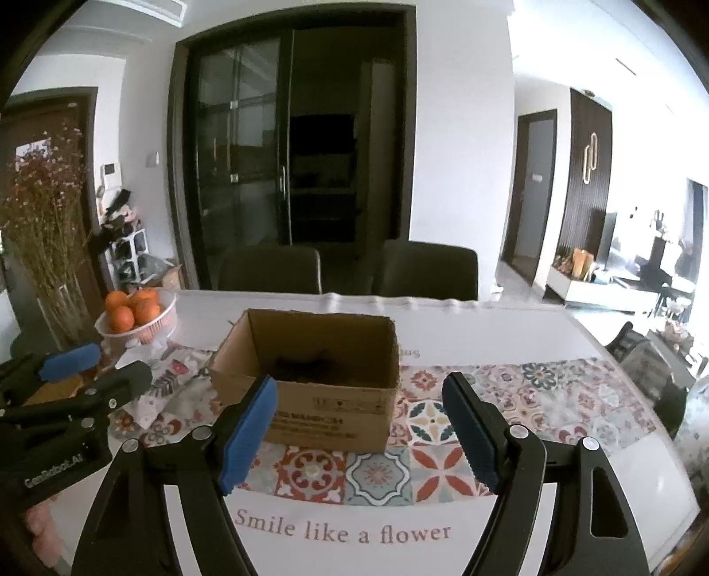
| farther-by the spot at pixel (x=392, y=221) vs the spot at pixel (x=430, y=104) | 0.5m |
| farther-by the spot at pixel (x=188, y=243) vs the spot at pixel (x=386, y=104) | 0.3m |
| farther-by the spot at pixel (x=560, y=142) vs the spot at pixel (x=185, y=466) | 1.8m |
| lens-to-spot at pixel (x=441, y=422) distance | 0.4m |
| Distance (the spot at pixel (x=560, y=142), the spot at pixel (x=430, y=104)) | 1.9m |
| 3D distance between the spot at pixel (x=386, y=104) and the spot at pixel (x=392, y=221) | 0.8m |
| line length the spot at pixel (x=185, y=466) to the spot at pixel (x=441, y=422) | 0.4m |
